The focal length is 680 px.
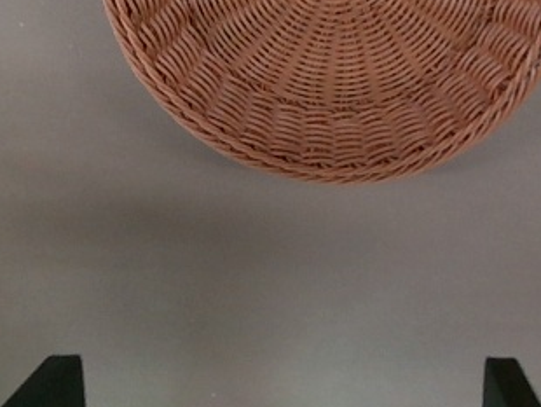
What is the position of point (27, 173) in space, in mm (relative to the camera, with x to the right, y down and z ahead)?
(-189, -25, 551)

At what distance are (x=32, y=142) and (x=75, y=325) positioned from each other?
0.566 ft

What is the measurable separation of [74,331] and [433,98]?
37.3 centimetres

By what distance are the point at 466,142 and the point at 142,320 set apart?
12.79 inches

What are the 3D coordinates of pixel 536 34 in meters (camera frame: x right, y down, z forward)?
(0.165, -0.105, 0.399)

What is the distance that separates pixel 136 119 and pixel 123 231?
0.326 ft

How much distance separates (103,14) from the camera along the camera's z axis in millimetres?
482

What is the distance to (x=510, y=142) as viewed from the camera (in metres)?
0.490

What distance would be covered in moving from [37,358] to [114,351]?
0.072 m

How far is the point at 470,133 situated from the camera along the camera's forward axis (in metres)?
0.434

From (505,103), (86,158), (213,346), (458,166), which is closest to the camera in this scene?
(505,103)

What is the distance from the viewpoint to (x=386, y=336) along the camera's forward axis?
0.586 metres

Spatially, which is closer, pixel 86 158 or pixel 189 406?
pixel 86 158

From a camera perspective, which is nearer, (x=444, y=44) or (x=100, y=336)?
(x=444, y=44)

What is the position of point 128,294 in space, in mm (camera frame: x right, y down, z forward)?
(-118, 75, 595)

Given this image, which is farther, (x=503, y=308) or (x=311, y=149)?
(x=503, y=308)

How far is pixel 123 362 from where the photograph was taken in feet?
2.068

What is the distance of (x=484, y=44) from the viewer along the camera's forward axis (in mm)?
438

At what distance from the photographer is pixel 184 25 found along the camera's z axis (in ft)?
1.512

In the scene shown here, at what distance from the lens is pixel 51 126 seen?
20.83 inches

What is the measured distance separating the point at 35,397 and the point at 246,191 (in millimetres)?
404

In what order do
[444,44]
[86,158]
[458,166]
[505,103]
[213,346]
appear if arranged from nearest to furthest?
[505,103]
[444,44]
[458,166]
[86,158]
[213,346]

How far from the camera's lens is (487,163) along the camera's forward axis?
500mm
